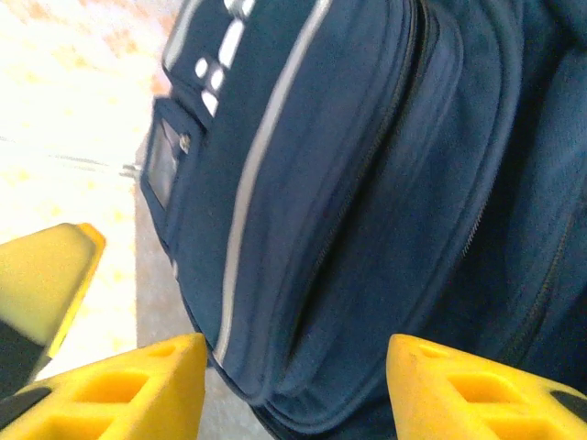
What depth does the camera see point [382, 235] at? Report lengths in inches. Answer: 6.3 in
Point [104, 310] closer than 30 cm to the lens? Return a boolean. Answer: false
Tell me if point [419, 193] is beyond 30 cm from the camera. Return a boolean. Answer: false
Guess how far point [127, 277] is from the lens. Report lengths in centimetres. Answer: 79.5 cm
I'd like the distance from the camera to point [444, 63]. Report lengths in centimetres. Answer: 14.1 cm
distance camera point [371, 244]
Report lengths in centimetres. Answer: 16.2 cm
